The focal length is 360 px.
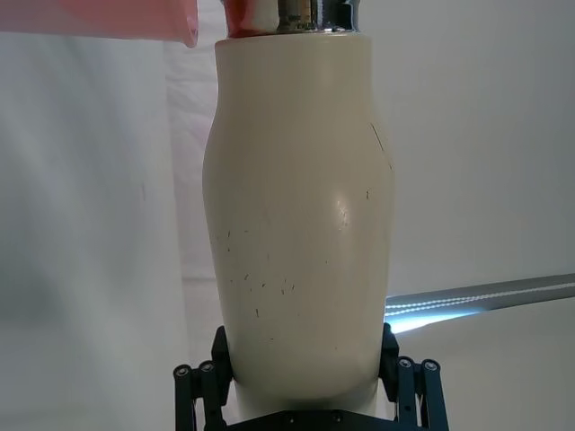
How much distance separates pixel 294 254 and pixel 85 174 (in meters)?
0.177

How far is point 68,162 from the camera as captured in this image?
0.199 metres

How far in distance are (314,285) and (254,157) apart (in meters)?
0.044

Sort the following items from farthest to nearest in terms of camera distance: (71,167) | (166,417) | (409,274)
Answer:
(409,274) > (166,417) > (71,167)

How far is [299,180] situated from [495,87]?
83.0 cm

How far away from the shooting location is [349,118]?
0.322 feet

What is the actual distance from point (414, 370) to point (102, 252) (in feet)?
0.664

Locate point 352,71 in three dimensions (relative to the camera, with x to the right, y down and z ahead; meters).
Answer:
(0.017, -0.041, 0.096)

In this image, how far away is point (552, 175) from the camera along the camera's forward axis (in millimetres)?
830

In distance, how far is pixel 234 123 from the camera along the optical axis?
0.099m

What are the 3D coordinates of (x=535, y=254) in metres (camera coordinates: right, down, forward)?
(0.614, 0.083, 0.875)

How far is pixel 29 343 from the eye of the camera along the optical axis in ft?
0.479

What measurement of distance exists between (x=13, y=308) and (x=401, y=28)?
2.495 ft

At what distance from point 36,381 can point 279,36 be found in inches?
6.54

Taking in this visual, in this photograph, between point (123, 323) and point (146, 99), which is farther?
point (146, 99)

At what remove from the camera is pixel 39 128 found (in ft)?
0.566

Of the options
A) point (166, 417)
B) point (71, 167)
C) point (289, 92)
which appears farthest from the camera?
point (166, 417)

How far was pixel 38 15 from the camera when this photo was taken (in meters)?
0.084

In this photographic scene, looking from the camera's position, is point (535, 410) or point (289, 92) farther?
point (535, 410)

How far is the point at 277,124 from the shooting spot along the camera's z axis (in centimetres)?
9.5

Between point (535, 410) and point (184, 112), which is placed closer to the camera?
point (184, 112)

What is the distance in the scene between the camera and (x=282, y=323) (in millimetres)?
120

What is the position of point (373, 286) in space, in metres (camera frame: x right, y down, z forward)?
(0.029, 0.023, 0.122)
